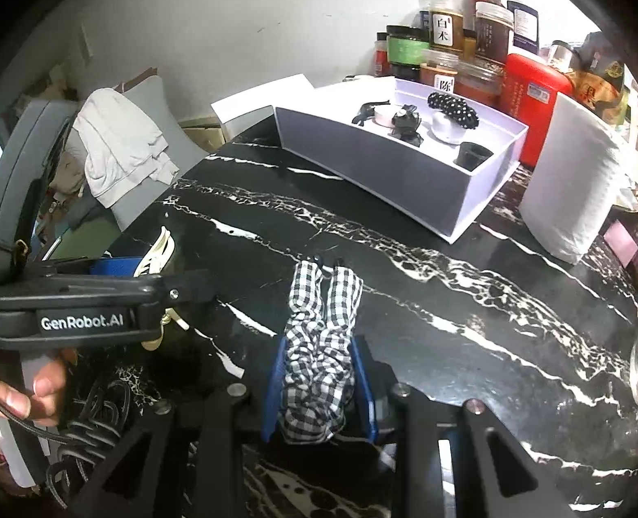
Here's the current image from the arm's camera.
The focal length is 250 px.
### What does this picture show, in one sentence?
A gripper is positioned around a checked fabric item on a dark, white-veined table, with an open box and a cluster of jars behind it.

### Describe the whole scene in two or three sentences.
A gripper reaches over a black marble-patterned tabletop toward a black-and-white checked fabric item. Beyond it is an open pale box holding a few small accessories, with jars, a red container and a white roll nearby. On the left, a white cloth is draped over a grey surface, and part of a hand is visible below it.

### Quick one: point <144, 270> nearer the lens than point <383, 486>?
no

### Is the black-and-white checked fabric hair clip at <324, 345> in front of point <193, 369>, as seen from the camera?
yes

### what is distance of the white-and-grey box at <360, 157> to the camera
Don't use digits.
one hundred ninety-six millimetres

### Depth reading at the white cloth at <123, 145>? Don't use digits.
five hundred eighty-seven millimetres

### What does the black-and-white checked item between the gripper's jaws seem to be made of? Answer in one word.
Fabric

